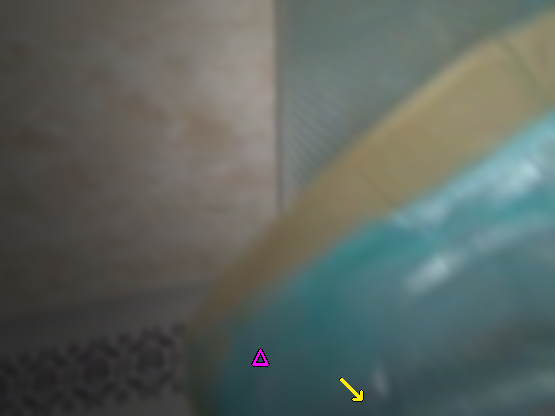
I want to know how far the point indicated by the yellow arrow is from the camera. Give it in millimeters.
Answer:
about 142 mm
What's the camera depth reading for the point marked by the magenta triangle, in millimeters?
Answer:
about 173 mm
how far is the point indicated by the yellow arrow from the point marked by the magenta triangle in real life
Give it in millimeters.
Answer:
about 38 mm
